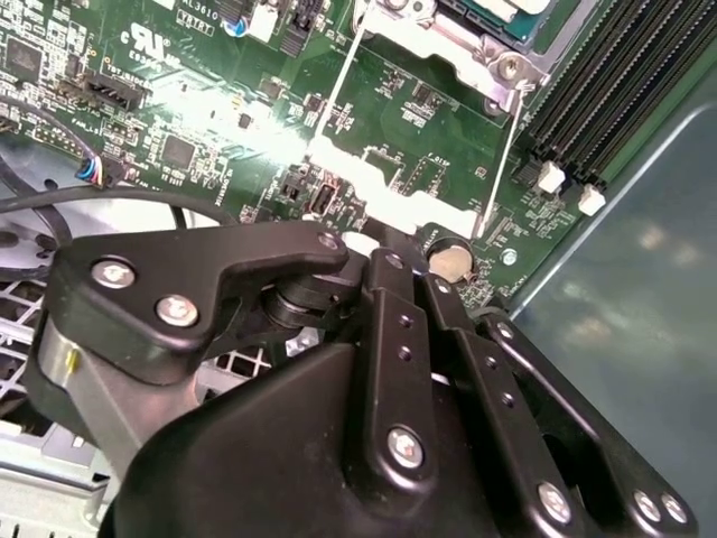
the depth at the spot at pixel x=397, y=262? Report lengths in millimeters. Around 122 millimeters.
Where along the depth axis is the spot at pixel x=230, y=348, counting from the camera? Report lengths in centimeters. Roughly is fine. Around 10 centimeters.
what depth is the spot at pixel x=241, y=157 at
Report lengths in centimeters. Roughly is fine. Around 18 centimeters.
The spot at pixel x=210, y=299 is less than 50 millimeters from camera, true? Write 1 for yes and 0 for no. 0
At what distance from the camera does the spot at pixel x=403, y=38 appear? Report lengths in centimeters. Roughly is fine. Around 15 centimeters.
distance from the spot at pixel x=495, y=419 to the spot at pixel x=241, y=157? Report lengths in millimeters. Around 140 millimeters.
